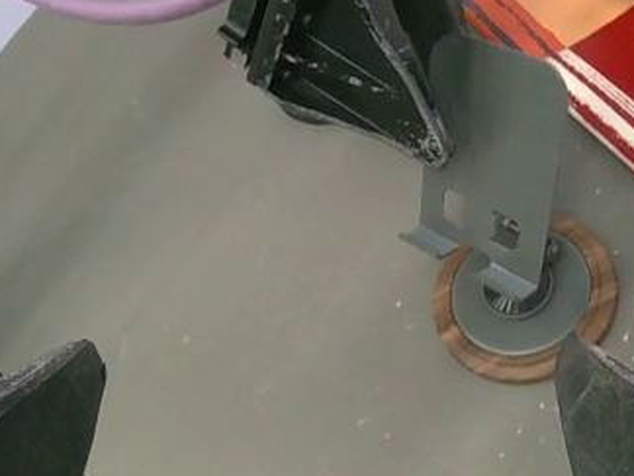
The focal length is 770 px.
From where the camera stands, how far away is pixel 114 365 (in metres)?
0.501

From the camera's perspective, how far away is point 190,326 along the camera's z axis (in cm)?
48.6

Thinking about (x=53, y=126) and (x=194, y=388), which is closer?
(x=194, y=388)

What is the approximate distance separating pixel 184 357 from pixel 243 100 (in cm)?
19.7

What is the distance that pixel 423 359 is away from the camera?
1.312 feet

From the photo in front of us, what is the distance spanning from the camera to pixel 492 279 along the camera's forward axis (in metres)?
0.326

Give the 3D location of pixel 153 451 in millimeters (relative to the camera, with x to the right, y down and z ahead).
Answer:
(-96, 126, 454)

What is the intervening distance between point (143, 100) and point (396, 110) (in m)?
0.370

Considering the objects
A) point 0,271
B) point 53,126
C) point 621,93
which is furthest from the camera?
point 53,126

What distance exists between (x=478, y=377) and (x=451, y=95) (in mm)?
147

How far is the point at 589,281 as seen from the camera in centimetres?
36.8

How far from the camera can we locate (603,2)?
1.470 feet

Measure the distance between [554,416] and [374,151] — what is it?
20.2 centimetres

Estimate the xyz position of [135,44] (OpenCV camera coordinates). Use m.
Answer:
(-0.155, -0.166, 0.666)

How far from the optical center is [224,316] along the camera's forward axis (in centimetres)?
47.7

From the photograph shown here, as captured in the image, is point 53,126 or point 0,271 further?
point 53,126

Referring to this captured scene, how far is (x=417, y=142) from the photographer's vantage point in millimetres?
305
